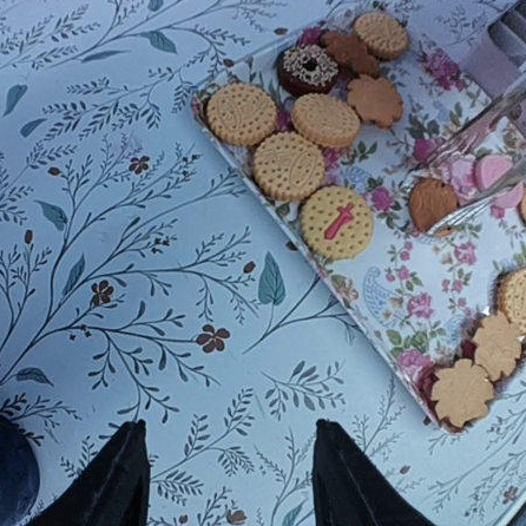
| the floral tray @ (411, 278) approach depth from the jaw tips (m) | 0.147 |
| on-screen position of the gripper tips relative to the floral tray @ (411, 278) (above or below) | below |
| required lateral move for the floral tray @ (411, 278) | right |
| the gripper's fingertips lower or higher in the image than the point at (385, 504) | higher |
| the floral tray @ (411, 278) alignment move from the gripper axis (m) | right by 0.118, down by 0.042 |
